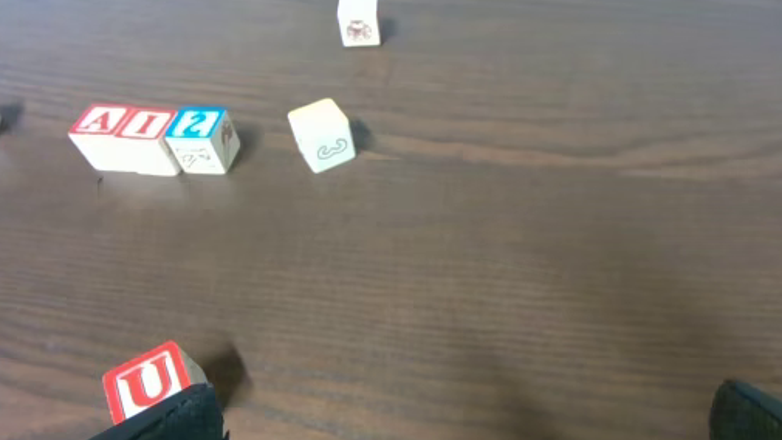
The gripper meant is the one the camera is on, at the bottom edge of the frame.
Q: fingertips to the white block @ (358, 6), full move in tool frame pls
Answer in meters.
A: left 0.083 meters, up 0.073 meters, forward 0.369 meters
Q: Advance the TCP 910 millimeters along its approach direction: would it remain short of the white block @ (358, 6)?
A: no
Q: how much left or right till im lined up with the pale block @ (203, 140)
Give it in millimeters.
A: left 156 millimeters
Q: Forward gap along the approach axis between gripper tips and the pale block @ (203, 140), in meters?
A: 0.227 meters
